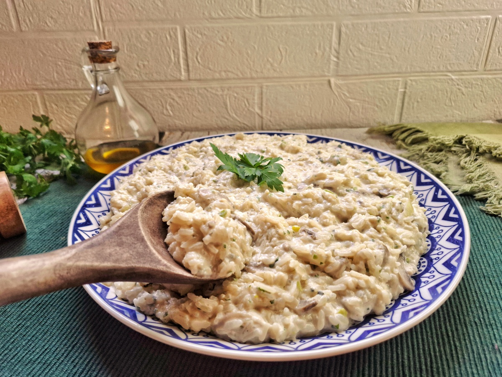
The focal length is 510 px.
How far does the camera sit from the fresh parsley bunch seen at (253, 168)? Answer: 44.6 centimeters
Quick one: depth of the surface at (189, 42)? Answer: 66.8 centimeters
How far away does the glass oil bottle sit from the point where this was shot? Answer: 57.1 centimeters
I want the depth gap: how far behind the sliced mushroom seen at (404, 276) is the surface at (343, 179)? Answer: 6.7 centimeters
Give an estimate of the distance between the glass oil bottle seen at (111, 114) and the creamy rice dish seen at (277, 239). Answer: 28.6 centimeters
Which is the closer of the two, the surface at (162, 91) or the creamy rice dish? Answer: the creamy rice dish
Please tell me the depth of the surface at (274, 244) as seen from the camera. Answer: 37.5 centimeters
